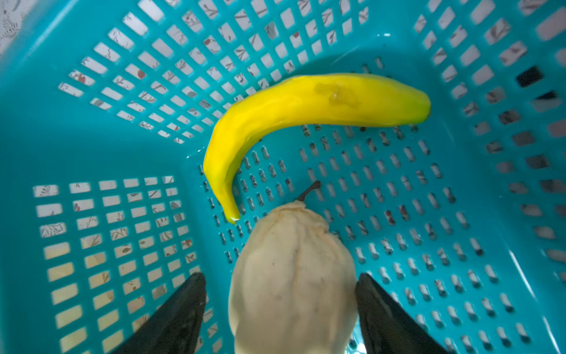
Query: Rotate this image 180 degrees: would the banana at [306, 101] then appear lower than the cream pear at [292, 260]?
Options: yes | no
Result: yes
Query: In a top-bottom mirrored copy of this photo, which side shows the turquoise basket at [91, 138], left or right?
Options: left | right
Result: left
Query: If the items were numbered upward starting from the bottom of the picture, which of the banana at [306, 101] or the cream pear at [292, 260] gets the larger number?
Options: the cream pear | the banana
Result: the banana
